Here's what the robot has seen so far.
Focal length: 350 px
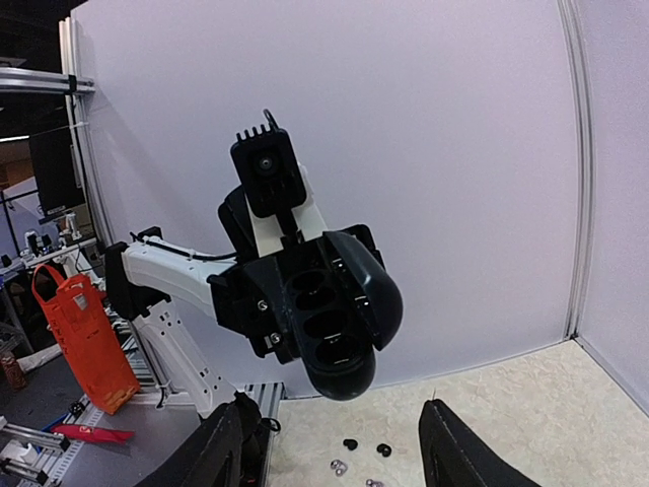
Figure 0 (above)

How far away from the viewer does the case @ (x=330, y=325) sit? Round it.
12 cm
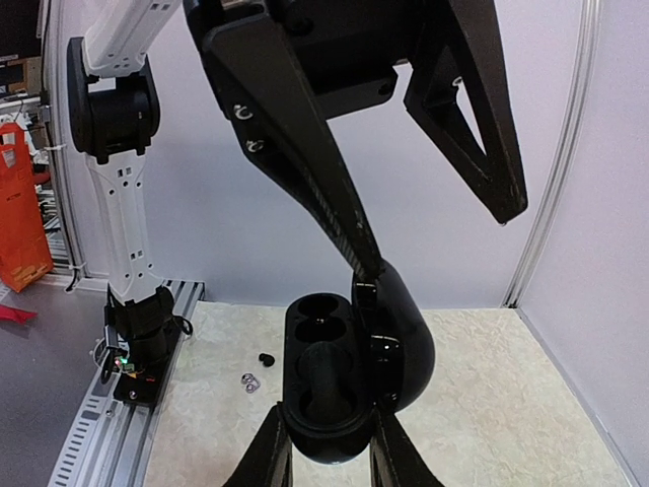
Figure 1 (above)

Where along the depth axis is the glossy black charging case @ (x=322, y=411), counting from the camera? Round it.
8 cm
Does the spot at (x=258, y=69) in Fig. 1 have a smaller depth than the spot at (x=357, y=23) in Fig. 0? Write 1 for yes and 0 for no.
1
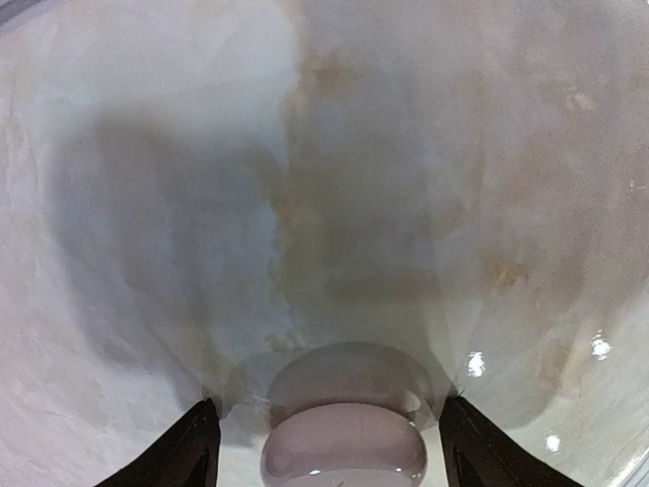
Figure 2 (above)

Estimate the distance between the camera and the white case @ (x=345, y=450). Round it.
7 cm
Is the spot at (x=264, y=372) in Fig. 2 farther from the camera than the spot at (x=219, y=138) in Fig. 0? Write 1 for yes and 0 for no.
0
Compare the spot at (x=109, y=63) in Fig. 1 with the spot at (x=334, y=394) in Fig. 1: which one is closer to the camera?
the spot at (x=334, y=394) in Fig. 1
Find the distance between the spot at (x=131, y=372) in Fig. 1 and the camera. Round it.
43 cm
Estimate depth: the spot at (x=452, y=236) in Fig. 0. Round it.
64 cm
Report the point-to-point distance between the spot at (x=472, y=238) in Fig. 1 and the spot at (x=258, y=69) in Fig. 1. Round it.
70 cm
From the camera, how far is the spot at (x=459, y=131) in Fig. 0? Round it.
58 cm
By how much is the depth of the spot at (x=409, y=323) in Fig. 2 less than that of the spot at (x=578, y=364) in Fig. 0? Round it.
50 cm
